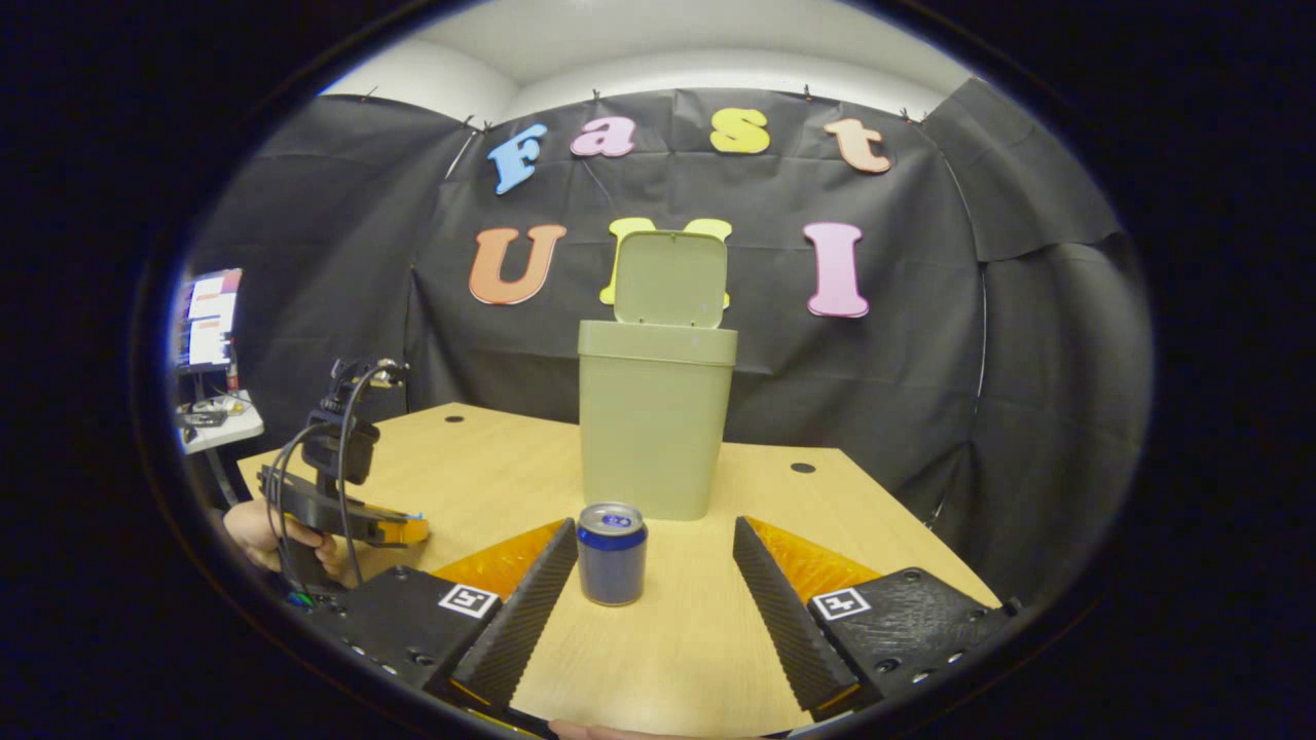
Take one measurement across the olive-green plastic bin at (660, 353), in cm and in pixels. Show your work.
Actual size ~ 18.4 cm
Opposite edges: (579, 365), (730, 382)
Size in the image = sqrt((730 - 579)**2 + (382 - 365)**2) = 152 px
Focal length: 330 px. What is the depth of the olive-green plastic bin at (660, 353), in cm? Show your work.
Distance = focal length * actual size / size in the image = 330 * 18.4 / 152 = 39.9 cm
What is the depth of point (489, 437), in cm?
68.2
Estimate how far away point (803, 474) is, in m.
0.592
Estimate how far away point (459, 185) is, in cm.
84.9
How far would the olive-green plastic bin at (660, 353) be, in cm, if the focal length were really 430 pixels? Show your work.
Distance = focal length * actual size / size in the image = 430 * 18.4 / 152 = 52.1 cm
